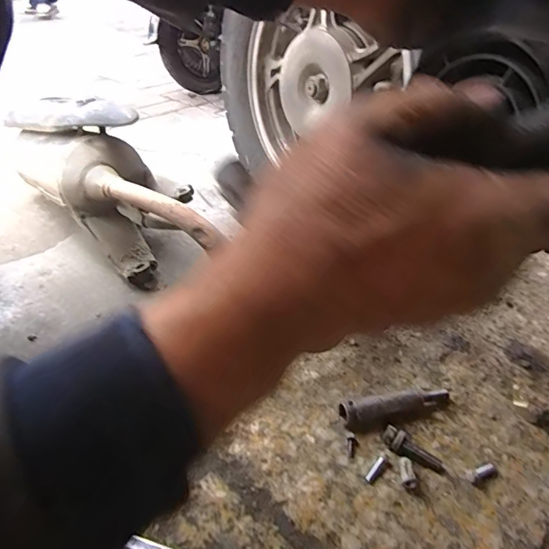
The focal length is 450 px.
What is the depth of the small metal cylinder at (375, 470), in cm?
38.8
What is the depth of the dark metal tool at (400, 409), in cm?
43.9
